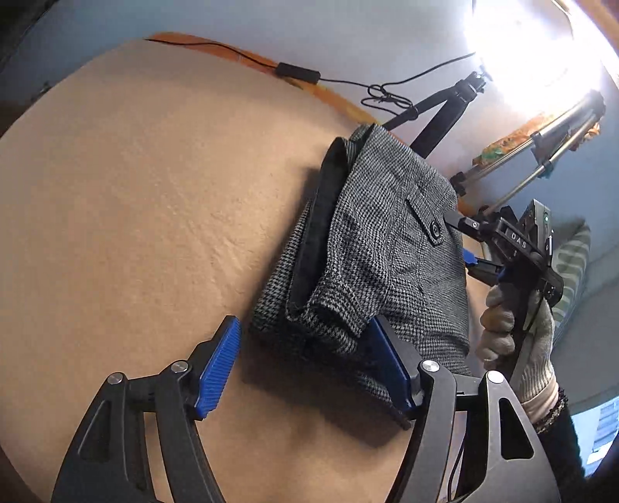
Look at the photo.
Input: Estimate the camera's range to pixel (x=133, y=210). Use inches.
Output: Approx. 4.6 in
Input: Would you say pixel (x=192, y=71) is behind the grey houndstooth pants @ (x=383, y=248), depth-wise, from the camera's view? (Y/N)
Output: Y
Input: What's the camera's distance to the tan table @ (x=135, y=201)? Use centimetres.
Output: Approx. 12.0 cm
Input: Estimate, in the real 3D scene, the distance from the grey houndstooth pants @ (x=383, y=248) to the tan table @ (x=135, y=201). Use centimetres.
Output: Approx. 16.3 cm
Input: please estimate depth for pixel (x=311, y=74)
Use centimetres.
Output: Approx. 29.2 cm
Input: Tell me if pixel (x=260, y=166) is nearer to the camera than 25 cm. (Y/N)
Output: Y
